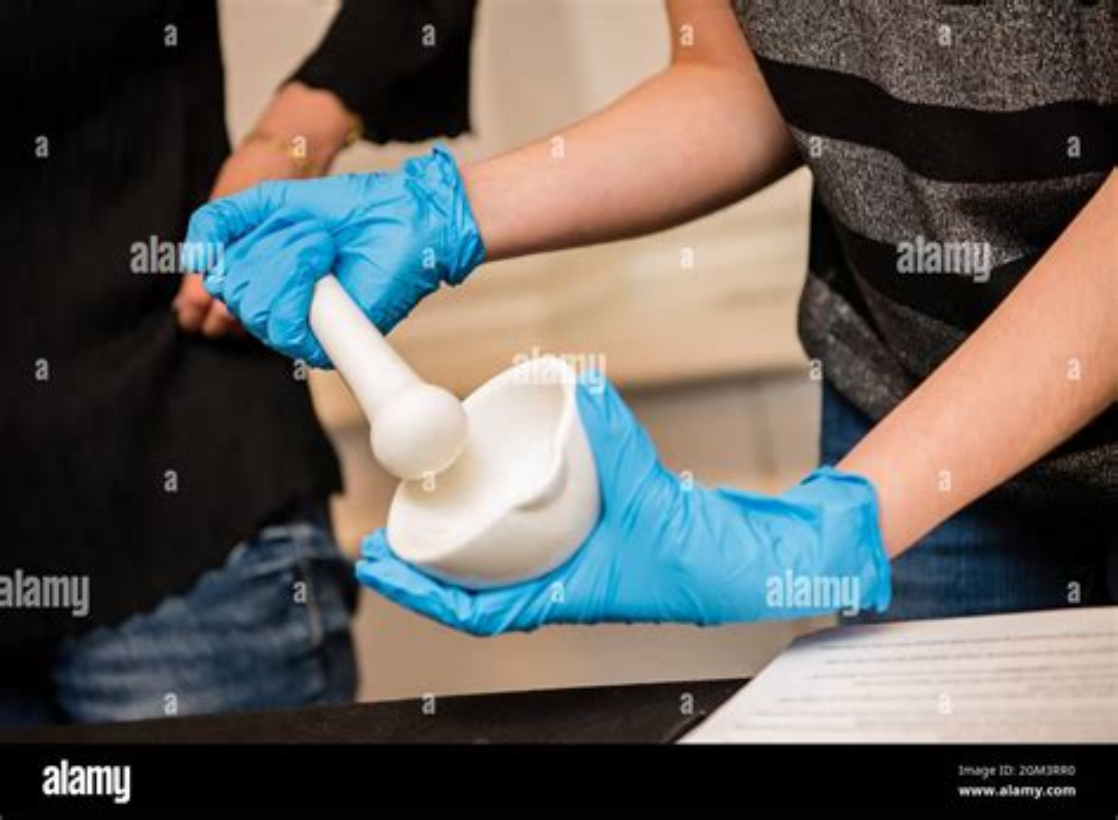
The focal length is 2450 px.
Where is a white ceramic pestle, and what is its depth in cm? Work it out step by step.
Position in the image: (387, 389)
Endpoints: (314, 286), (444, 467)
Size in the image = sqrt((444 - 314)^2 + (467 - 286)^2) = 223 px
True size ≈ 9.2 cm
Depth = focal length * true size / size in the image = 2450 * 9.2 / 223 = 101.1 cm
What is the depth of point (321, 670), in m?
1.332
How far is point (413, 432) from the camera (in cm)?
98.8
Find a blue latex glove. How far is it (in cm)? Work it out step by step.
Position in the image: (673, 547)
Endpoints: (357, 571), (876, 533)
Size in the image = sqrt((876 - 357)^2 + (571 - 533)^2) = 520 px
True size ≈ 21.8 cm
Depth = focal length * true size / size in the image = 2450 * 21.8 / 520 = 102.7 cm
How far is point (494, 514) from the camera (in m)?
0.970
